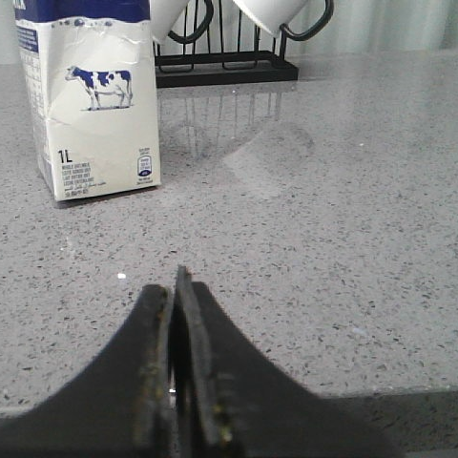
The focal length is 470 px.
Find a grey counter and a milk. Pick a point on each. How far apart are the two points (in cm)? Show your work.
Grey counter: at (343, 238), depth ≈ 26.9 cm
Milk: at (89, 101), depth ≈ 28.4 cm
Difference across the image ≈ 16.9 cm
Depth difference = 28.4 - 26.9 = 1.5 cm
Total distance = √(difference across the image² + depth difference²) = √(16.9² + 1.5²) = 17.0 cm
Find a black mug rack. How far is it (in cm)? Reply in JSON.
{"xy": [228, 65], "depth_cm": 67.4}
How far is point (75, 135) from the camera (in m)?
0.290
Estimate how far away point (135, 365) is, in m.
0.076
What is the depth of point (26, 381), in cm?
18.5
